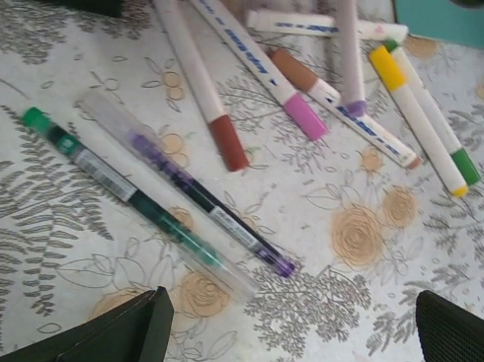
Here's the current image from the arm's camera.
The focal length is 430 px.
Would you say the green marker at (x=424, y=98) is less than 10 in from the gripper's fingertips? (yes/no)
yes
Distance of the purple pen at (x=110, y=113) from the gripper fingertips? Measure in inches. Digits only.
5.4
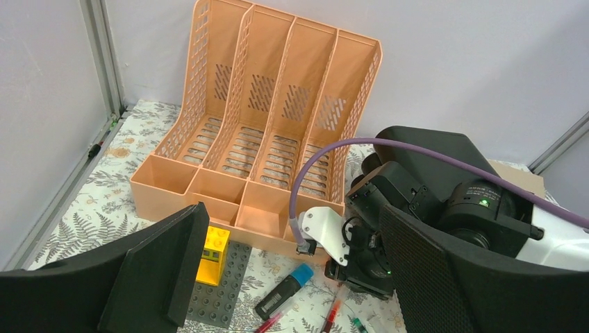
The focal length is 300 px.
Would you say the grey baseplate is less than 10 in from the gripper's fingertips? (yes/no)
no
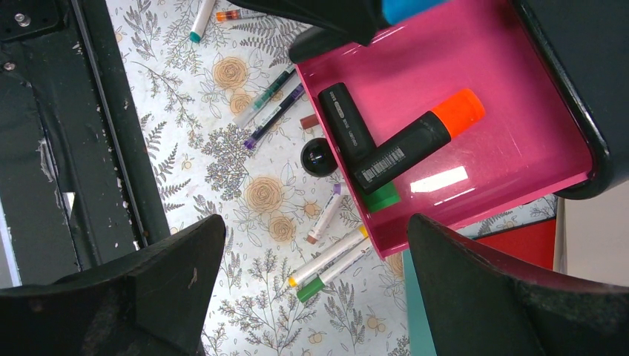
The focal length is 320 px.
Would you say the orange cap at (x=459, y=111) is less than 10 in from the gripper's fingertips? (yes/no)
yes
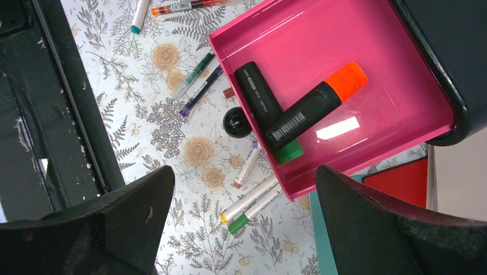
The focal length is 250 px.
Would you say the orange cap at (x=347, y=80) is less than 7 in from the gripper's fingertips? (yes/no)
yes
